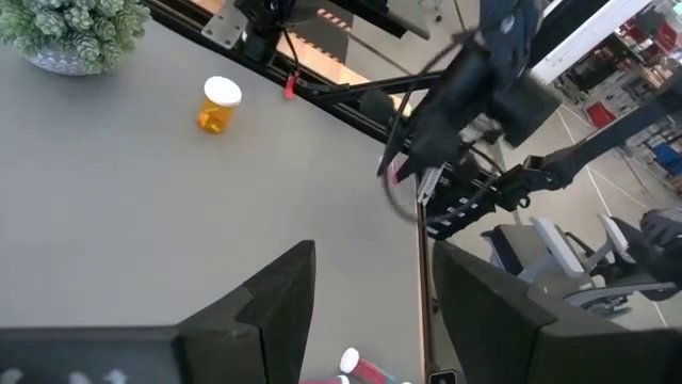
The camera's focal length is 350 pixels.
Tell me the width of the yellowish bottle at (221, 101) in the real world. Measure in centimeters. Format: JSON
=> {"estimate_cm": 3.9}
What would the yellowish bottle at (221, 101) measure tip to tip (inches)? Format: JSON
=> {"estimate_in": 3.0}
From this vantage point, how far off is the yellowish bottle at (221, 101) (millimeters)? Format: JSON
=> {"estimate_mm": 428}
